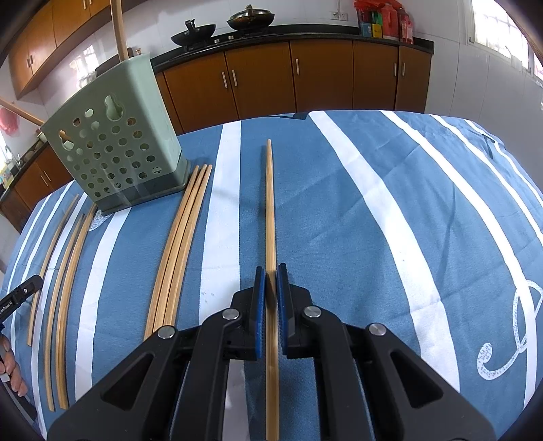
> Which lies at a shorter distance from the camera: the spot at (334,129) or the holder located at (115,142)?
The nearer one is the holder located at (115,142).
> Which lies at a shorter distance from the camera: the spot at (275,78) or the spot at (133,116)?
The nearer one is the spot at (133,116).
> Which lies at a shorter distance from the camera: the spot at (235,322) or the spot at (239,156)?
The nearer one is the spot at (235,322).
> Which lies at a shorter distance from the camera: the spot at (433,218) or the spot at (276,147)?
The nearer one is the spot at (433,218).
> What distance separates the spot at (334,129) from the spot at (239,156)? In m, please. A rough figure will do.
Approximately 0.13 m.
